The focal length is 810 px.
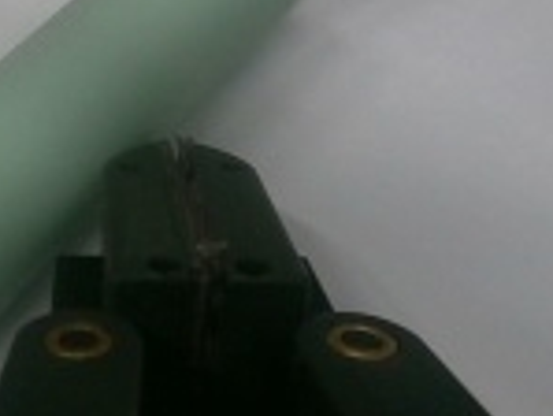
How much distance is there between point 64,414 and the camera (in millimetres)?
61

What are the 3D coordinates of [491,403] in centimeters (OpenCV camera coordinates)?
(3.0, 2.8, 12.9)

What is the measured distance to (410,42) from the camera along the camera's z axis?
0.150 metres

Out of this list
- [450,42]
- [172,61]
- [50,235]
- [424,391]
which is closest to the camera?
[424,391]

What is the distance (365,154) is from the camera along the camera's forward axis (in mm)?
140

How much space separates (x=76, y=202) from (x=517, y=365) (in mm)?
71

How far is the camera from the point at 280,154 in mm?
137

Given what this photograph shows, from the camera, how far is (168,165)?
9.6 cm

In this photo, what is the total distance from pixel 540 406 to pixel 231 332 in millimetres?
70

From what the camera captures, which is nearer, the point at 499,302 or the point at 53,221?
the point at 53,221

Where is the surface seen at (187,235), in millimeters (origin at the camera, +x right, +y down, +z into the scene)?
(-9, 3, 82)

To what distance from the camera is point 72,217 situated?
10.1 centimetres

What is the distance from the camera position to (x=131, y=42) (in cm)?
11.8

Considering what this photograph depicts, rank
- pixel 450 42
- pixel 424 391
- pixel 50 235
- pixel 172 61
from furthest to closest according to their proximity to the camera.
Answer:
pixel 450 42
pixel 172 61
pixel 50 235
pixel 424 391

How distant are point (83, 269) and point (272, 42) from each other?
0.071m

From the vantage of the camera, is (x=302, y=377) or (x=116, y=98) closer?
(x=302, y=377)

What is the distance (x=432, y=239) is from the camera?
0.136m

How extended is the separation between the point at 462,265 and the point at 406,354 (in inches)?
2.48

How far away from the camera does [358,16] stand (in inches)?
5.89

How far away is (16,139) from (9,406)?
58 millimetres

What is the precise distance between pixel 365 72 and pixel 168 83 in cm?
3.9

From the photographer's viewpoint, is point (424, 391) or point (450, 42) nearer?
point (424, 391)

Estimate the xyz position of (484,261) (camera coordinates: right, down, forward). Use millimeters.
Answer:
(31, 8, 137)
